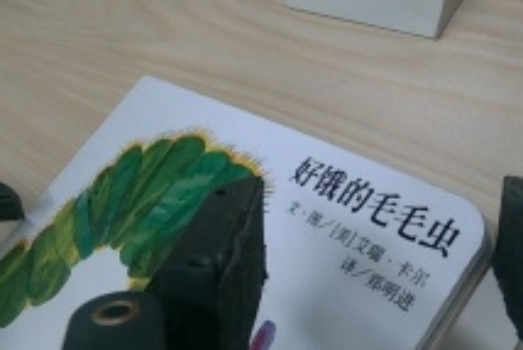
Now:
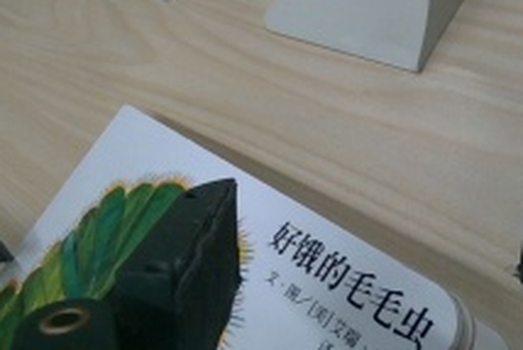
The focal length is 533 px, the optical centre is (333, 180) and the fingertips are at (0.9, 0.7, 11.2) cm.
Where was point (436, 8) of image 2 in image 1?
out of view
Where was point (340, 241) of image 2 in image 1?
[364, 168]
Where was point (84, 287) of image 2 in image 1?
[97, 235]
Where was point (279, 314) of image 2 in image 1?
[301, 239]
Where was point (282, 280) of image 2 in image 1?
[303, 208]
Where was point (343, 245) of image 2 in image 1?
[366, 172]
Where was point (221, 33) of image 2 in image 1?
[241, 11]
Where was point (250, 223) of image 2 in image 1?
[271, 162]
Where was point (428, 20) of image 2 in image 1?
out of view
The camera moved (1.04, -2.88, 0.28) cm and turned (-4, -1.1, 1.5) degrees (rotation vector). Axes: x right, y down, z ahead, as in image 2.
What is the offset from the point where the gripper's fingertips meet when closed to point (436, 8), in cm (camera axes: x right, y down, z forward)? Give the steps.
In image 1: out of view, so can't triangulate
Depth by eye ≈ 18.1 cm
Right of the camera = (x - centre x) × depth / focal length = (436 - 333) × 18.1 / 533 = 3.5 cm
Down from the camera = (y - centre y) × depth / focal length = (8 - 180) × 18.1 / 533 = -5.8 cm
Offset = (right, down, depth) - fingertips = (3.5, -5.8, 18.1) - (0.9, 0.7, 11.2) = (2.6, -6.5, 6.9) cm
Between the fingers? no
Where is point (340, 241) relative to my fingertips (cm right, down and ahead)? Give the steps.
In image 1: (364, 168)
Lens distortion: small
Without the rotation = (364, 168) rotated by (4, 1.1, -1.5) degrees = (374, 130)
Parallax in y = 130 - 241 = -111 px
Pixels from centre = 130 - 180 = -50 px
Depth = (focal length × move down - pixels from centre × move ahead) / parallax = (533 × (-2.88) - (-50) × 0.28) / (-111) = (-1535.04 - (-14)) / (-111) = -1521.04 / (-111) = 13.7 cm
Right of the camera = (x - centre x) × depth / focal length = (340 - 333) × 13.7 / 533 = 0.2 cm
Down from the camera = (y - centre y) × depth / focal length = (241 - 180) × 13.7 / 533 = 1.6 cm
Offset = (right, down, depth) - fingertips = (0.2, 1.6, 13.7) - (0.9, 0.7, 11.2) = (-0.7, 0.9, 2.5) cm
Between the fingers? no
